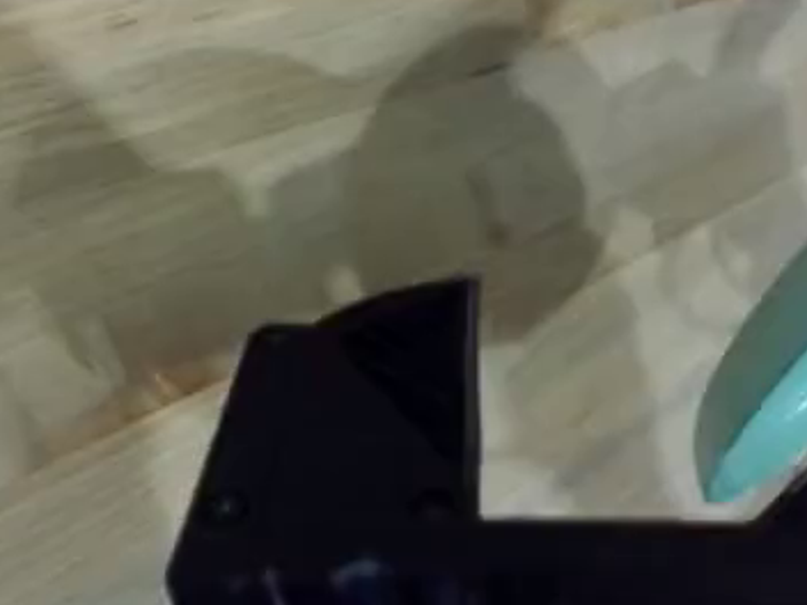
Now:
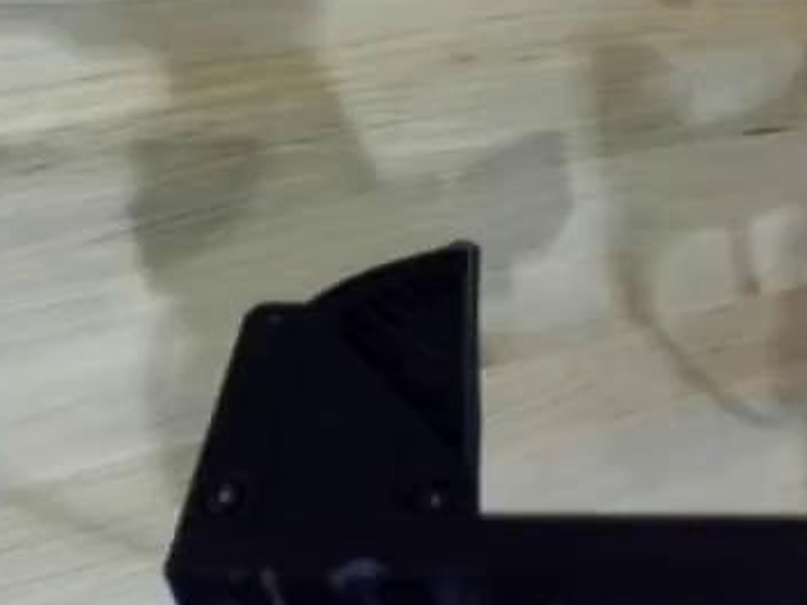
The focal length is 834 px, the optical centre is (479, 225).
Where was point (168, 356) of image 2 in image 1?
out of view
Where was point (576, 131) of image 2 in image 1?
[289, 94]
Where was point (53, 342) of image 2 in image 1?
out of view
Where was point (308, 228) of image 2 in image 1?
out of view
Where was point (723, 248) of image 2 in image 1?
[463, 200]
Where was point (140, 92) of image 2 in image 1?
out of view
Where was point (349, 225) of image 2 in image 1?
[3, 250]
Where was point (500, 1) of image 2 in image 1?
out of view
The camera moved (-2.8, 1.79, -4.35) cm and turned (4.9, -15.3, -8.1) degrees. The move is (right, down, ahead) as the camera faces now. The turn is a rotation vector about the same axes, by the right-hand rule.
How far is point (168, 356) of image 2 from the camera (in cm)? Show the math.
Same point in image 1: out of view, so can't triangulate
Depth by eye ≈ 34.7 cm
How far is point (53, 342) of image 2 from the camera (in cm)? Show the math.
Same point in image 1: out of view, so can't triangulate
Depth by eye ≈ 33.0 cm
